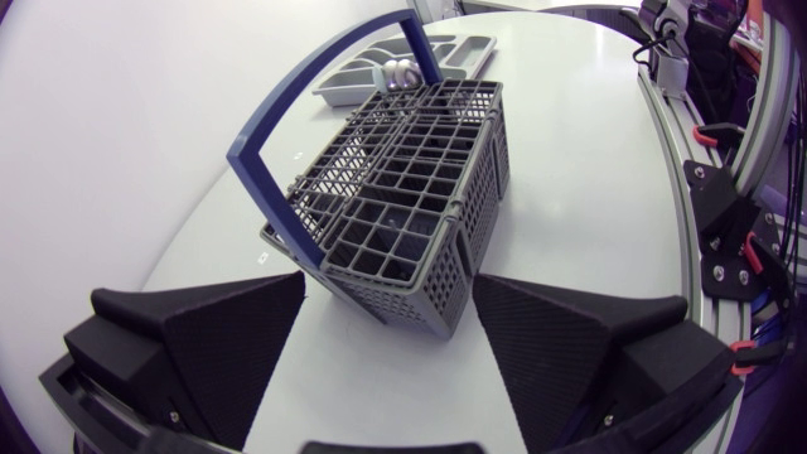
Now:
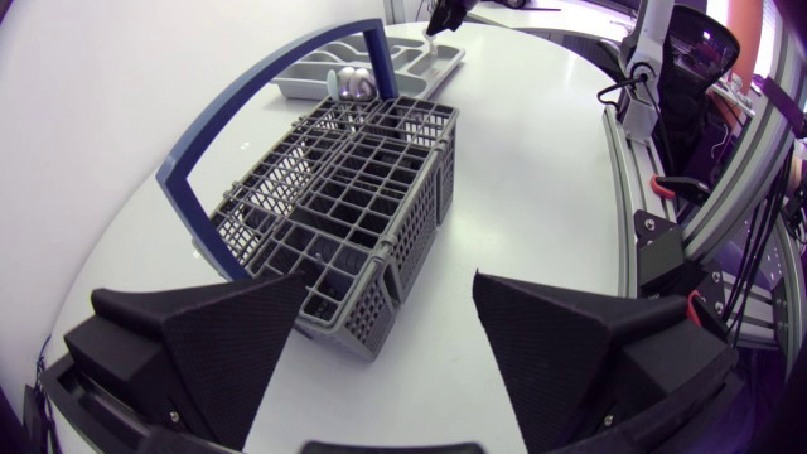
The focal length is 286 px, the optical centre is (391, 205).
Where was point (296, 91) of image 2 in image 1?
[341, 98]
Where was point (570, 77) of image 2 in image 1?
[601, 49]
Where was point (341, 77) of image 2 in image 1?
[385, 70]
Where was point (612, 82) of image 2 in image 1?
[641, 46]
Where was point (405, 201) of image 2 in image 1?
[467, 165]
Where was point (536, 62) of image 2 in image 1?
[565, 39]
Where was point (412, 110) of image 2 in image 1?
[459, 89]
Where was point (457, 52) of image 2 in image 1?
[488, 40]
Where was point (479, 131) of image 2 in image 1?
[525, 110]
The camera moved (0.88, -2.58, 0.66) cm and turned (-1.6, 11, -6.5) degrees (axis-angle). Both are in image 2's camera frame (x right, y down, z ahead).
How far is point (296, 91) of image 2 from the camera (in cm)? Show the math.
Match in image 1: (341, 98)
Lens distortion: too large to triangulate
Depth by eye ≈ 54.5 cm
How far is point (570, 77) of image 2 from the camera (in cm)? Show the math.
Match in image 1: (601, 49)
Lens distortion: too large to triangulate
Depth by eye ≈ 52.4 cm
